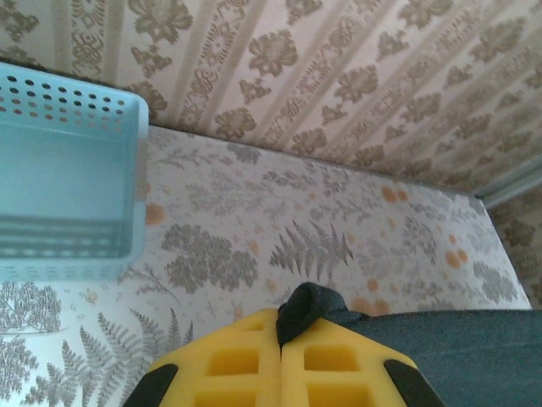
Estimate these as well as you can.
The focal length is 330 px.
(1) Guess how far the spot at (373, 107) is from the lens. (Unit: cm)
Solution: ~53.4 cm
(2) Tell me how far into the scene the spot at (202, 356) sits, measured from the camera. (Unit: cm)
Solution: ~6.7 cm
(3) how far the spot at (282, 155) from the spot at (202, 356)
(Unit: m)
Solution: ~0.522 m
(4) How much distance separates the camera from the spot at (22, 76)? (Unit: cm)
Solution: ~34.0 cm
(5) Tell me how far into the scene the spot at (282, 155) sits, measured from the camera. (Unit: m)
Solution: ~0.575 m
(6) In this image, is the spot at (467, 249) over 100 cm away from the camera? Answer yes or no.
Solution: No
